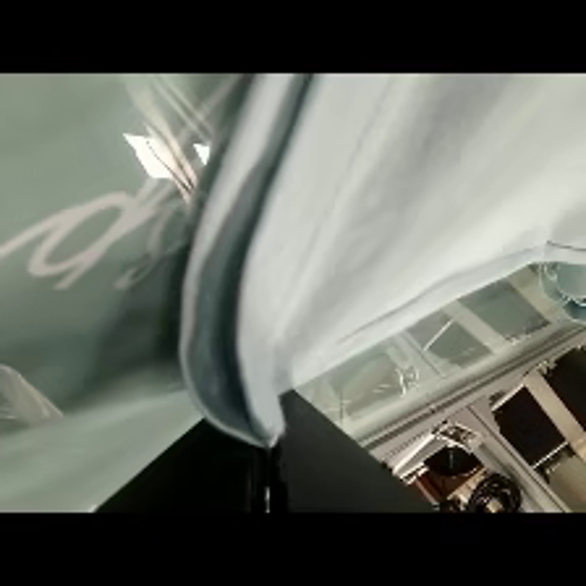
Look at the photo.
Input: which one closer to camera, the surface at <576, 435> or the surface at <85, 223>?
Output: Going with the surface at <85, 223>.
